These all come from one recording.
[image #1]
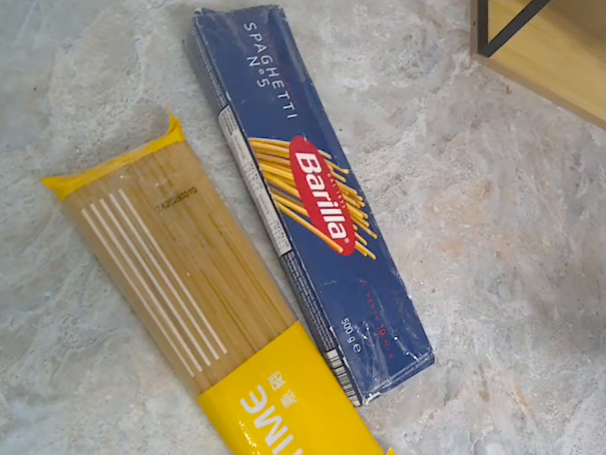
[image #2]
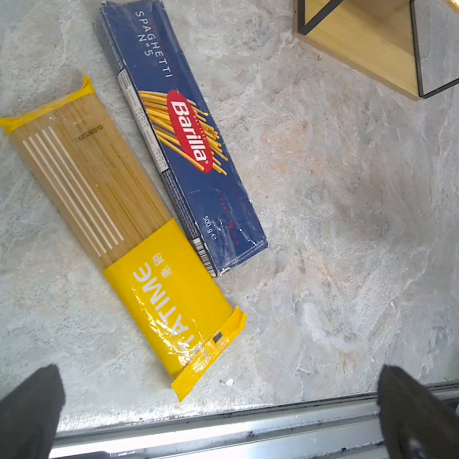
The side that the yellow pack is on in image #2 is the left.
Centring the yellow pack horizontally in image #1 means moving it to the right.
